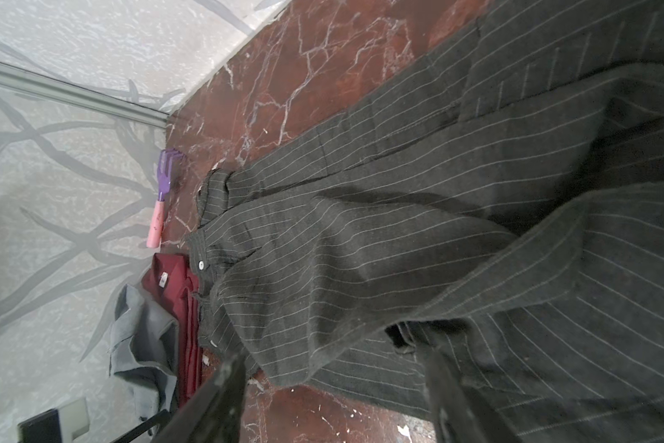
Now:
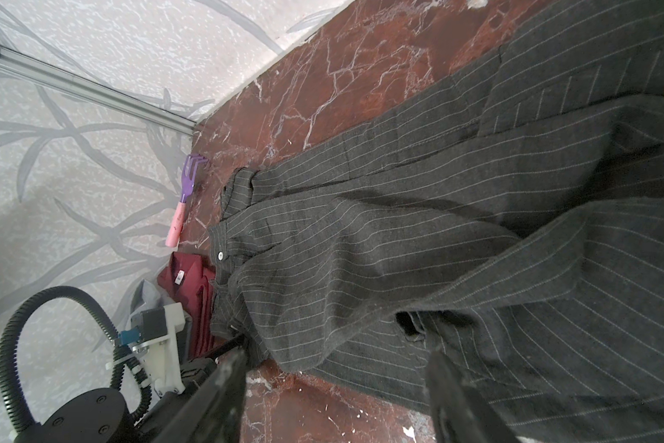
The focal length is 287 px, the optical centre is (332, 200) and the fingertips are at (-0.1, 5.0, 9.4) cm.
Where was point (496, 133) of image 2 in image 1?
[479, 117]
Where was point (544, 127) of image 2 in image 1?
[530, 107]
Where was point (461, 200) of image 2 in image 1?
[445, 192]
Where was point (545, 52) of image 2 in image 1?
[528, 22]
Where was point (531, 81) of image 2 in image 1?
[514, 56]
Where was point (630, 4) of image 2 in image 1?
out of view
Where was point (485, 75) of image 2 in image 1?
[463, 52]
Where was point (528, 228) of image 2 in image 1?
[518, 220]
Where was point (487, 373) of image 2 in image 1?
[484, 380]
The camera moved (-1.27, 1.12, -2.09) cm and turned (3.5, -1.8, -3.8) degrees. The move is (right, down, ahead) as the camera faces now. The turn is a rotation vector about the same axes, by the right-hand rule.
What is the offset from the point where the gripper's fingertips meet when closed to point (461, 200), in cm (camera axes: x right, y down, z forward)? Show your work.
Match in image 1: (445, 192)
Lens distortion: small, but non-square pixels can throw off triangulation
Estimated depth ≈ 21.7 cm
Right of the camera = (x - centre x) × depth / focal length = (461 - 332) × 21.7 / 287 = 9.8 cm
Down from the camera = (y - centre y) × depth / focal length = (200 - 200) × 21.7 / 287 = 0.0 cm
Offset = (right, down, depth) - fingertips = (9.8, 0.0, 21.7) - (-0.1, 5.0, 9.4) = (9.9, -5.0, 12.3) cm
If I closed now, would that point be between the fingertips? no
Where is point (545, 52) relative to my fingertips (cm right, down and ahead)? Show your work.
Match in image 1: (528, 22)
Lens distortion: small
With the camera's turn undone = (528, 22) rotated by (-3.5, 1.8, 3.8) degrees = (545, 55)
Shift in y = 55 - 52 = 3 px, too small to triangulate
Estimated depth ≈ 18.3 cm
Right of the camera ≈ 13.6 cm
Down from the camera ≈ -8.8 cm
Offset = (right, down, depth) - fingertips = (13.6, -8.8, 18.3) - (-0.1, 5.0, 9.4) = (13.7, -13.8, 8.9) cm
If I closed now, would that point be between the fingertips? no
